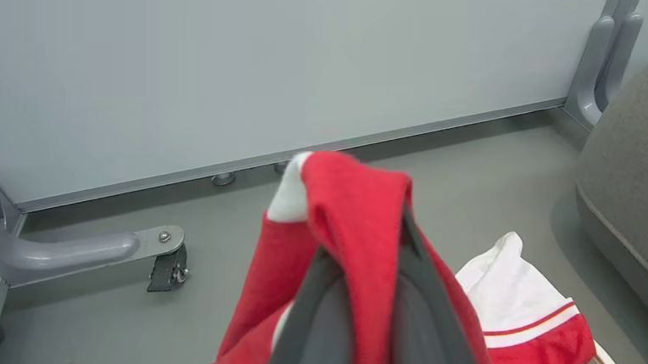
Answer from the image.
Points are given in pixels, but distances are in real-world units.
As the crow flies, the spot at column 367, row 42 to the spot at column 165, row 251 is 388 millimetres.
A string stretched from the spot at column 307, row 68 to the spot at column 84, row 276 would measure 433 millimetres.
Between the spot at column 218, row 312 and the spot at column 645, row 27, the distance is 849 millimetres.
